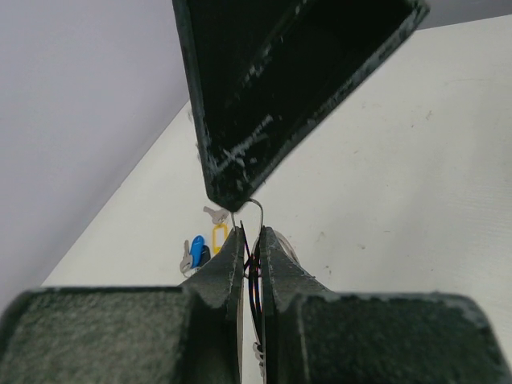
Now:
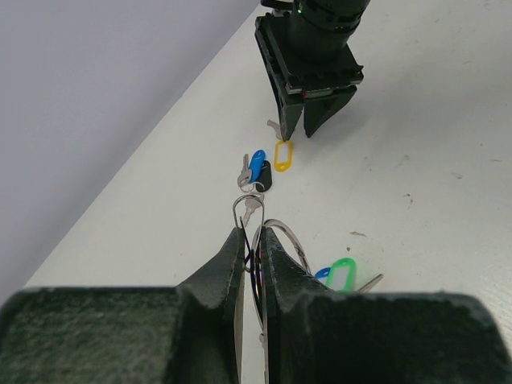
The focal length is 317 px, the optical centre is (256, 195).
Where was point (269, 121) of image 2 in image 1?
[205, 207]
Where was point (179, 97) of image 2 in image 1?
[118, 186]
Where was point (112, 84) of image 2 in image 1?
[48, 181]
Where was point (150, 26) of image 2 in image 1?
[87, 125]
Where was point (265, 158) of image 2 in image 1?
[204, 243]
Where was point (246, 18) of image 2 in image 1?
[178, 112]
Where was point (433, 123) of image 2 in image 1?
[339, 203]
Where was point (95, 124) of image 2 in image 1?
[29, 222]
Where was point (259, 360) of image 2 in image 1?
out of view
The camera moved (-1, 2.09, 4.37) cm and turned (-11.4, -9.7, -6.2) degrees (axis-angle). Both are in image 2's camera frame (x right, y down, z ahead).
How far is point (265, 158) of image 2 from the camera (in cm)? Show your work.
In image 1: (204, 243)
Lens distortion: small
Corrected for the turn = (204, 243) rotated by (11.4, 9.7, 6.2) degrees = (257, 176)
Disparity in y = 176 − 158 = 18 px
Pixels from centre = 176 − 195 = -19 px
Depth = (focal length × move down − pixels from centre × move ahead) / disparity = (317 × 2.09 − (-19) × 4.37) / 18 = (662.53 − (-83.03)) / 18 = 745.56 / 18 = 41.4 cm
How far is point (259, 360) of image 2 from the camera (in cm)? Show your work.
In image 1: out of view, so can't triangulate
Estimated depth ≈ 27.7 cm
